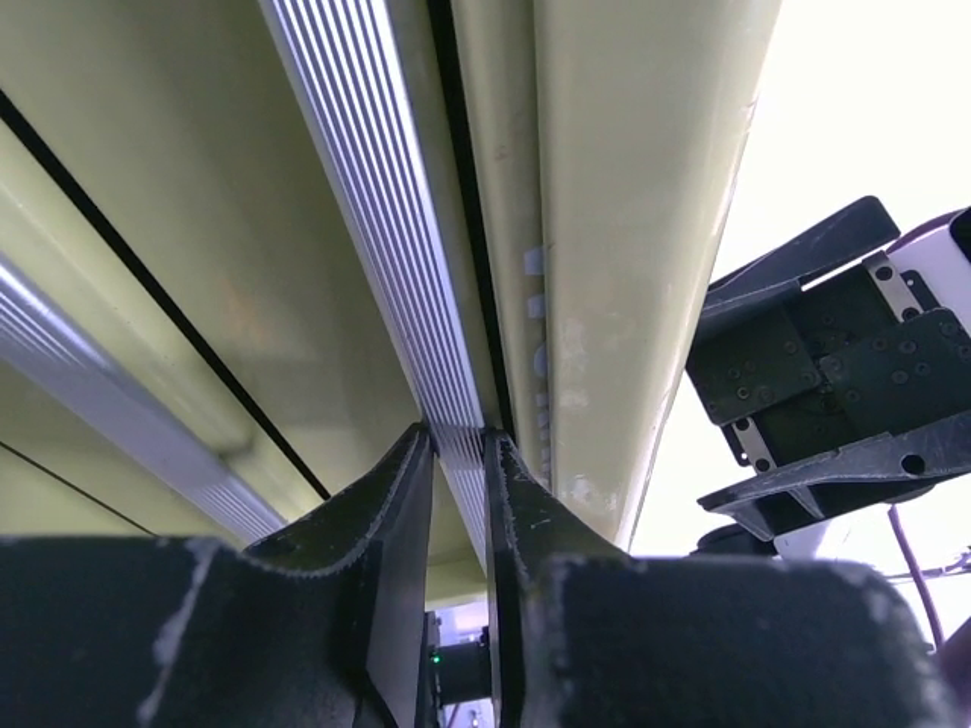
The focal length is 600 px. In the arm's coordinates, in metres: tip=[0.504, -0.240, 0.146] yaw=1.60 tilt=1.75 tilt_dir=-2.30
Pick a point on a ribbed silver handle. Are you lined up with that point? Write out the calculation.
Ribbed silver handle: at (380, 228)
Going straight down, the gripper lands at: (262, 483)
Error right in the image ≈ -0.044 m (measured in the arm's xy plane; from this camera angle, the point appears right of the landing spot)
Error up in the image ≈ -0.052 m (measured in the arm's xy plane; from this camera angle, the point appears above the landing spot)
Image right, in the arm's axes = (cos(yaw), sin(yaw)) = (cos(1.60), sin(1.60)) = (-0.029, 1.000)
Image up, in the arm's axes = (-sin(yaw), cos(yaw)) = (-1.000, -0.029)
Move = error right * image right + error up * image up = -0.044 * (-0.029, 1.000) + (-0.052) * (-1.000, -0.029) = (0.053, -0.042) m
New position = tip + move = (0.504, -0.240) + (0.053, -0.042) = (0.557, -0.282) m
Distance to move = sqrt(0.053^2 + (-0.042)^2) = 0.068 m
Lined up (within 0.02 m)? 0.068 >= 0.02, so no
